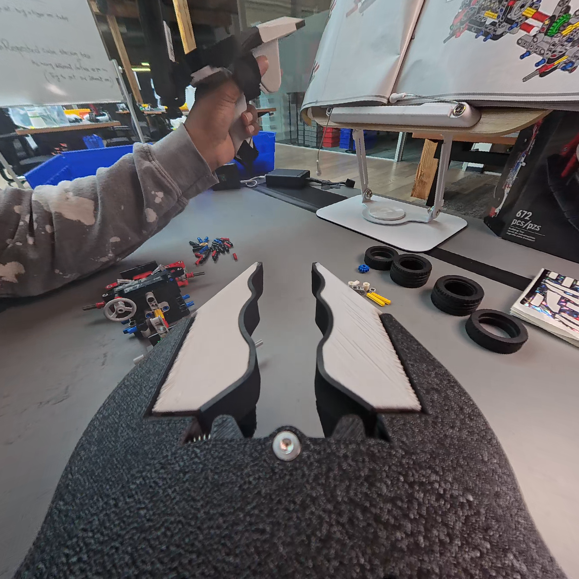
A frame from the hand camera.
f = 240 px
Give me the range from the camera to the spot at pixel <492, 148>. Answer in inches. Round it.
56
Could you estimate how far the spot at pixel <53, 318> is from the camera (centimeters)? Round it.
28
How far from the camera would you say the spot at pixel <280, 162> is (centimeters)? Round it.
400
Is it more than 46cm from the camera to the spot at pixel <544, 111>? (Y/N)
N.
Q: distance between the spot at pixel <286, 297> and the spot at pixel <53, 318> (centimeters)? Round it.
27
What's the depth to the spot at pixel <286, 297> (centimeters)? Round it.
29
